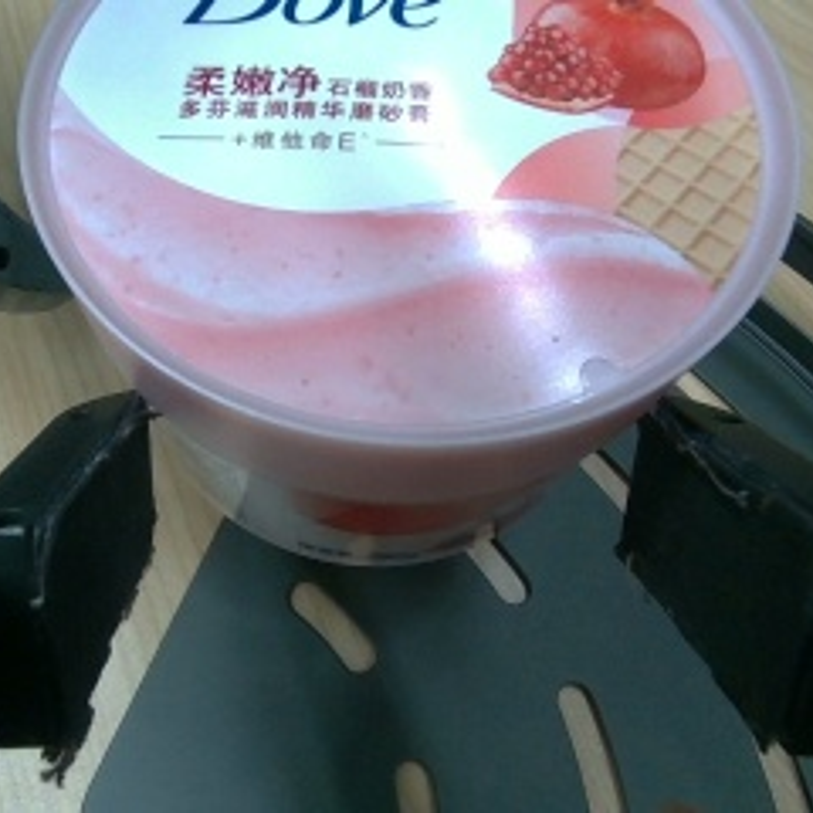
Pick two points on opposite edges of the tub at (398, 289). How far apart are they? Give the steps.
Physical size: about 6.5 cm
Edges: (69, 282), (763, 282)
Size in the image = 763 - 69 = 694 px
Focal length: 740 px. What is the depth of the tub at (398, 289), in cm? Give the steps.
Distance = focal length * physical size / size in the image = 740 * 6.5 / 694 = 6.9 cm
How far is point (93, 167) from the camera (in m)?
0.074
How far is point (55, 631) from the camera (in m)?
0.065
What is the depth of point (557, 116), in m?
0.075
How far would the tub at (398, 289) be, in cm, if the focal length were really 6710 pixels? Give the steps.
Distance = focal length * physical size / size in the image = 6710 * 6.5 / 694 = 62.8 cm
